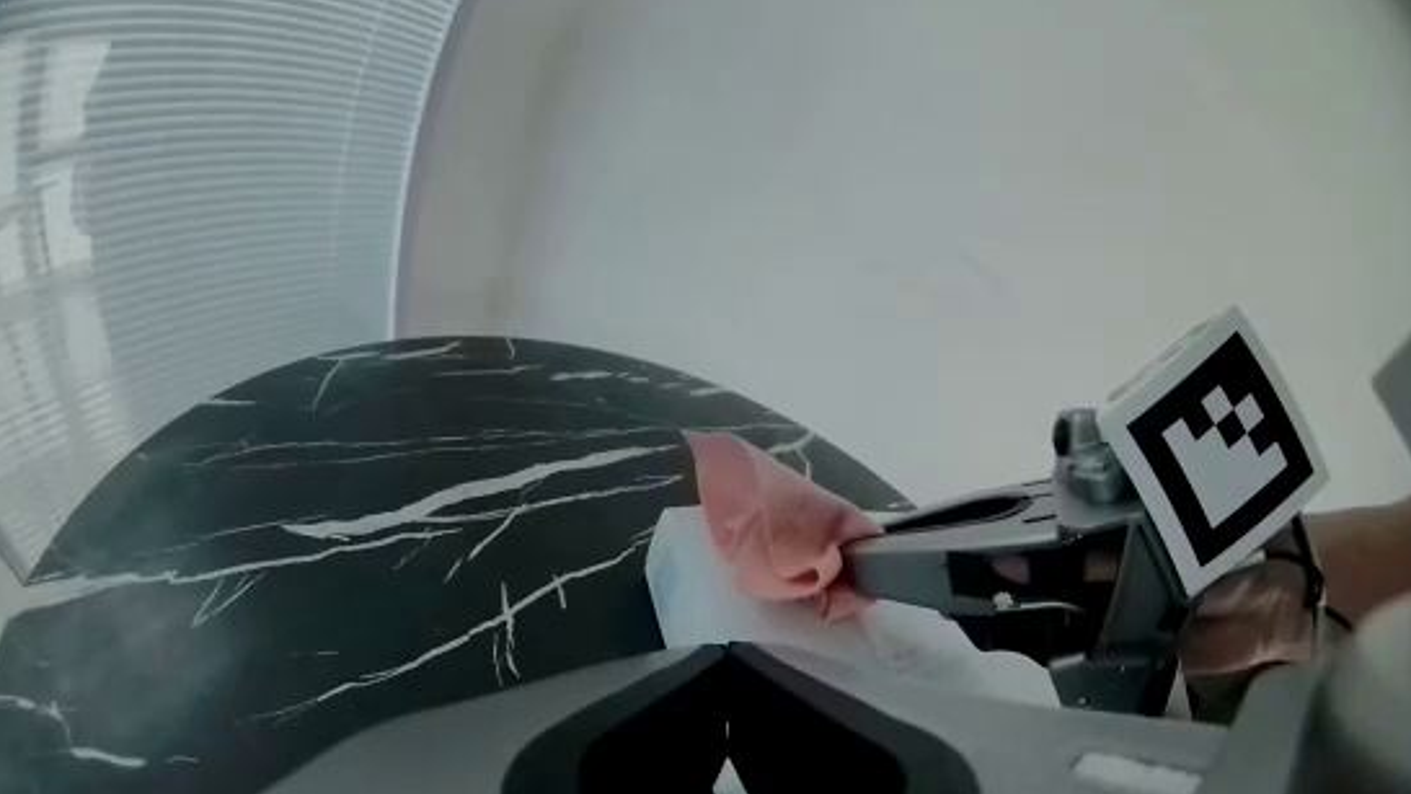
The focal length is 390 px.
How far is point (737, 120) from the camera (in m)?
0.669
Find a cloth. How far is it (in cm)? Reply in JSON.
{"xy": [766, 515], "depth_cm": 18.5}
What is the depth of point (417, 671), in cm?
13.6
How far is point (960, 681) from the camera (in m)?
0.178
